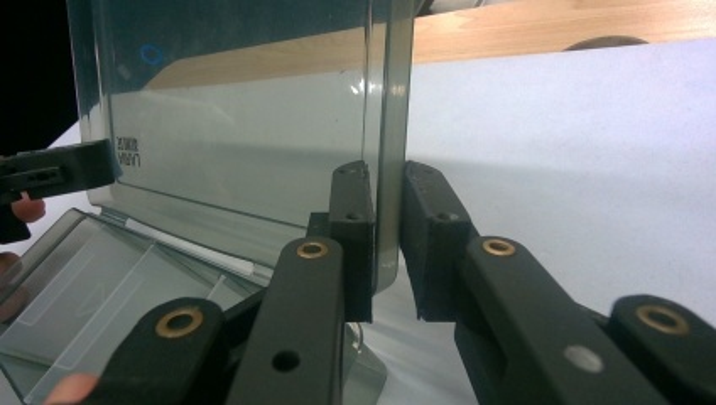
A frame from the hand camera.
**Figure out the depth difference between the surface at x=532, y=36 and the closer lid at pixel x=244, y=134
Tell me briefly.**
Approximately 0.077 m.

**The surface at x=389, y=240 is how far from the camera? Tell me briefly.**
0.099 m, roughly.

**depth of the surface at x=392, y=156
Tell me briefly.**
Around 0.103 m.

**How far is the surface at x=622, y=125 from me, looking through this camera? Answer in a sentence.**
Its depth is about 0.145 m.

**Quick one: depth of the surface at x=522, y=134? Tell me briefly.**
0.163 m from the camera.

**Looking at this photo, what's the depth of the surface at x=674, y=49? Tell me briefly.**
0.158 m from the camera.

**What's the camera's distance to the surface at x=407, y=365? Answer in a sentence.**
That's 0.122 m.

**Checking: how far is the surface at x=522, y=134 from the lid at pixel x=244, y=134? Tell me briefly.**
Looks like 0.124 m.

